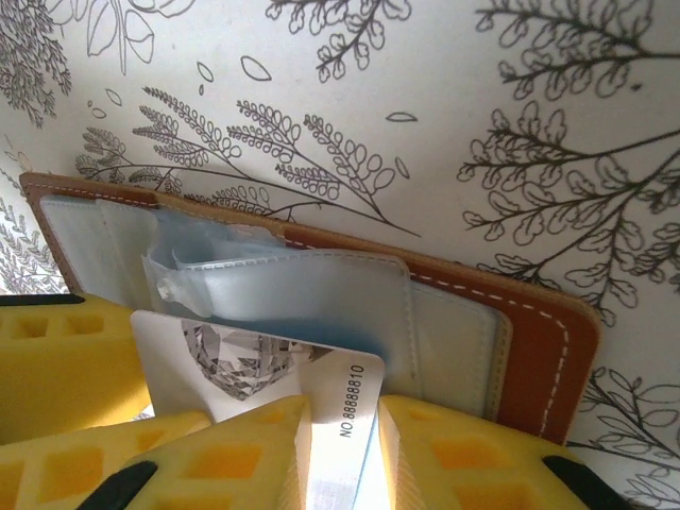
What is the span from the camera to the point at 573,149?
0.175ft

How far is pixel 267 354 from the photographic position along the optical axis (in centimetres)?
8.6

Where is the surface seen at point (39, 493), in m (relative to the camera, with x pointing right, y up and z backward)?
(-0.055, -0.043, -0.074)

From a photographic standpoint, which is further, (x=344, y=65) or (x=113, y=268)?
(x=113, y=268)

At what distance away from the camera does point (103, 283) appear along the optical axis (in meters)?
0.129

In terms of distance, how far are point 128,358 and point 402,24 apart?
109 millimetres

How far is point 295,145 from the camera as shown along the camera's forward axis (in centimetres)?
7.7

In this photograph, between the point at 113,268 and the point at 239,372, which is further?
the point at 113,268

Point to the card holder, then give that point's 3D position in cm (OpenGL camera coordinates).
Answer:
(538, 346), at (3.1, -1.5, -6.6)

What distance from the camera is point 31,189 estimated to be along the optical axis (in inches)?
4.90

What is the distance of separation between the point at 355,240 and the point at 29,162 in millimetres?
132

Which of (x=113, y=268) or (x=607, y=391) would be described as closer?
(x=607, y=391)

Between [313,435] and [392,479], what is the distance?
22 millimetres

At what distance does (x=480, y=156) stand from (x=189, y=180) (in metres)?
0.069

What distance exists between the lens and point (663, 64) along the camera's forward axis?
0.147 feet

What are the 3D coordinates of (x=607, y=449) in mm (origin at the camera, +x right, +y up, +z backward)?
(46, -34, -72)

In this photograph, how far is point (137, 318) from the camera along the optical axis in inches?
3.56

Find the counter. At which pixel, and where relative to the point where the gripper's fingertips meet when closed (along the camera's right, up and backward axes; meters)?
(445, 128), offset (0.014, 0.054, 0.032)

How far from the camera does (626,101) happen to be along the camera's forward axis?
1.89 inches
